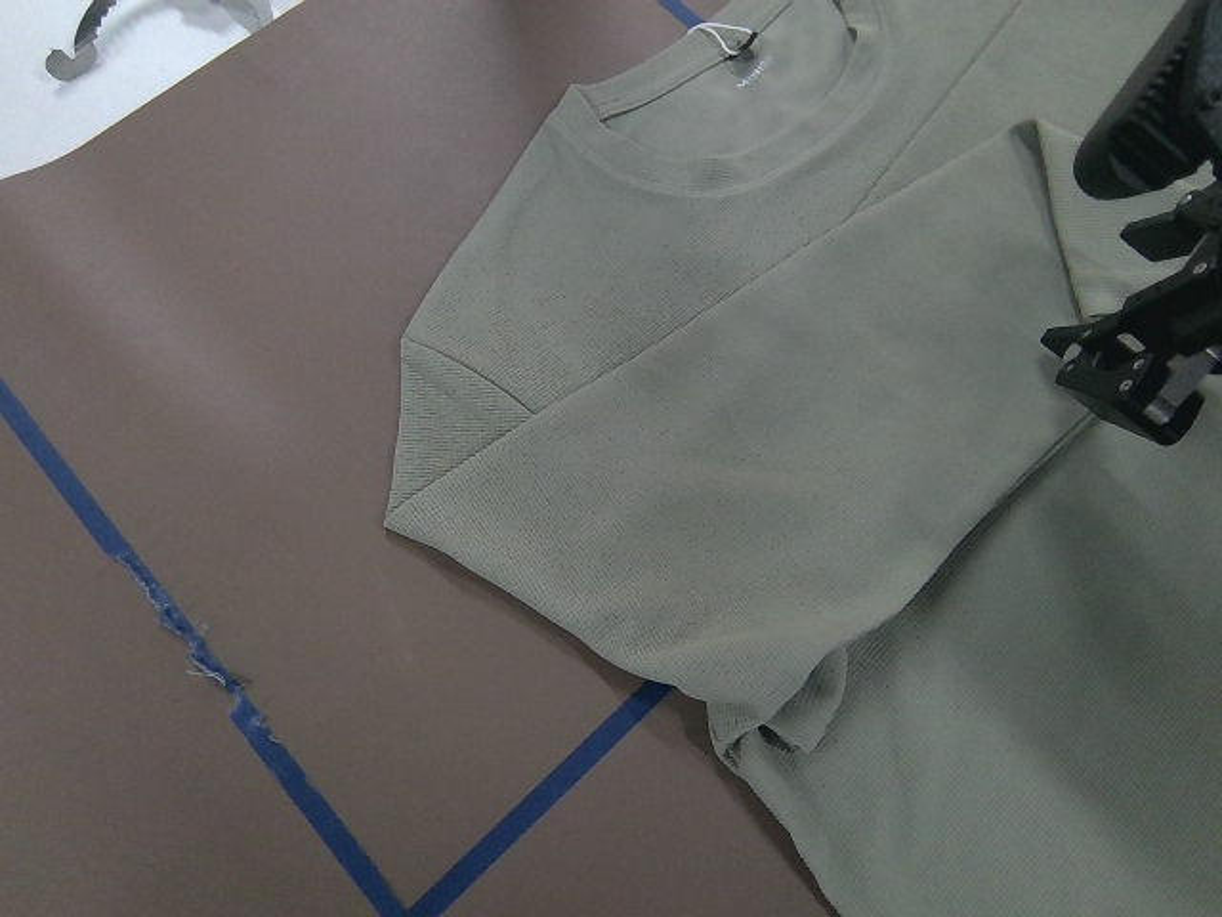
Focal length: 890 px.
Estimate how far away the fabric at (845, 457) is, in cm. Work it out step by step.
Real size ≈ 34.5 cm
Opposite edges: (395, 461), (1146, 456)
Size in pixels = √((1146 − 395)² + (461 − 456)²) = 751 px
Distance = focal length × real size ÷ size in pixels = 890 × 34.5 ÷ 751 = 40.9 cm
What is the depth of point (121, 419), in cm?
41.1
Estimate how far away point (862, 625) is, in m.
0.383
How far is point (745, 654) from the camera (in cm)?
37.5
